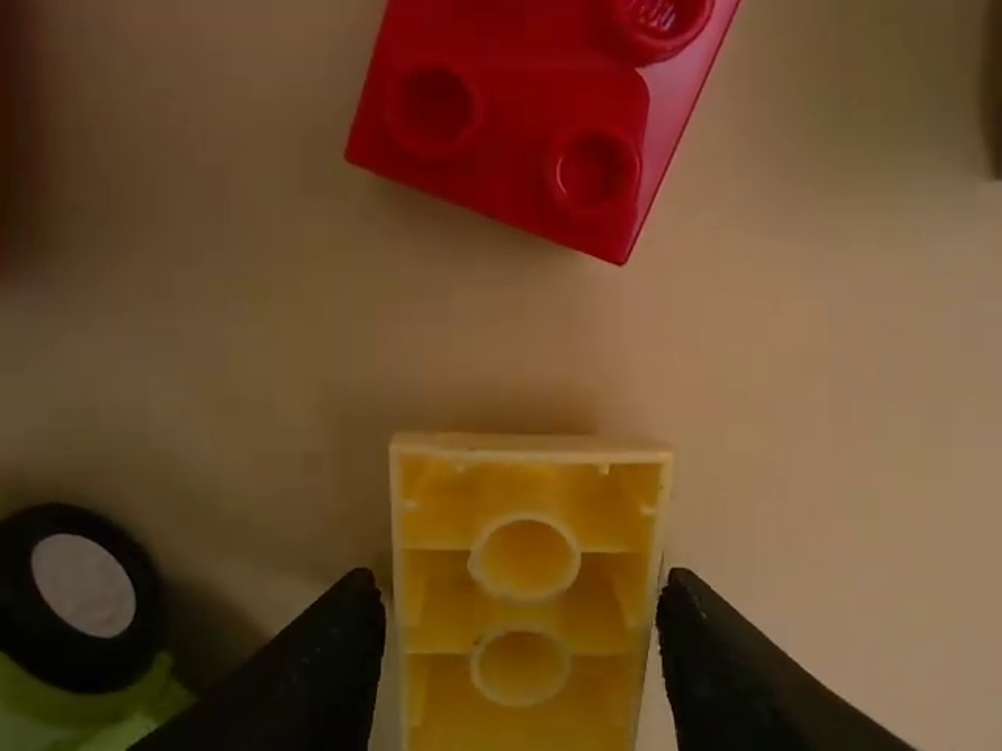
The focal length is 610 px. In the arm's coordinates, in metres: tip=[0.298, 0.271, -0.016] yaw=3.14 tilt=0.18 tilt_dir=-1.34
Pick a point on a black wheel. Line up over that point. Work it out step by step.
Black wheel: at (86, 595)
Spot straight below the gripper: (517, 603)
Gap right in the image ≈ -0.057 m
Gap up in the image ≈ 0.010 m
Image right, in the arm's axes = (cos(yaw), sin(yaw)) = (cos(3.14), sin(3.14)) = (-1.000, 0.002)
Image up, in the arm's axes = (-sin(yaw), cos(yaw)) = (-0.002, -1.000)
Move = gap right * image right + gap up * image up = -0.057 * (-1.000, 0.002) + 0.010 * (-0.002, -1.000) = (0.057, -0.010) m
Target = tip + move = (0.298, 0.271) + (0.057, -0.010) = (0.355, 0.261) m
Distance to move = sqrt(0.057^2 + (-0.010)^2) = 0.058 m
Lined up before moving (within 0.02 m)? 0.058 >= 0.02, so no
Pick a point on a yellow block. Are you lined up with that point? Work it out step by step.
Yellow block: at (525, 601)
Spot straight below the gripper: (517, 603)
Gap right in the image ≈ 0.001 m
Gap up in the image ≈ 0.008 m
Image right, in the arm's axes = (cos(yaw), sin(yaw)) = (cos(3.14), sin(3.14)) = (-1.000, 0.002)
Image up, in the arm's axes = (-sin(yaw), cos(yaw)) = (-0.002, -1.000)
Move = gap right * image right + gap up * image up = 0.001 * (-1.000, 0.002) + 0.008 * (-0.002, -1.000) = (-0.001, -0.008) m
Target = tip + move = (0.298, 0.271) + (-0.001, -0.008) = (0.297, 0.263) m
Distance to move = sqrt((-0.001)^2 + (-0.008)^2) = 0.008 m
Lined up (within 0.02 m)? 0.008 < 0.02, so yes
